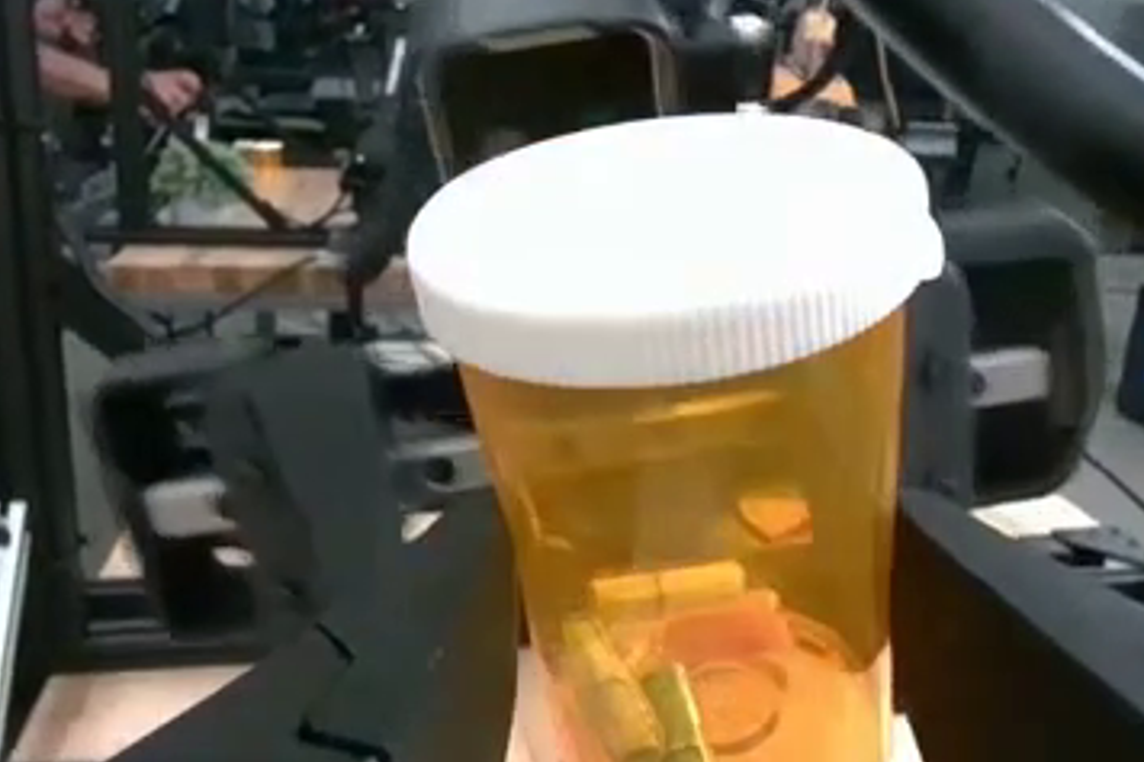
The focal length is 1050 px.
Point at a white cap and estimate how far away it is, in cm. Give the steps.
Pixel: (679, 249)
Edges: (415, 288), (927, 215)
Apparent size = √((927 - 415)² + (288 - 215)²) = 517 px
Actual size ≈ 4.0 cm
Depth = focal length × actual size / apparent size = 1050 × 4.0 / 517 = 8.1 cm
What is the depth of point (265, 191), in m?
1.846
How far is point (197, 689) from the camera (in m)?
0.574
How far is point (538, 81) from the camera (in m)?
0.185
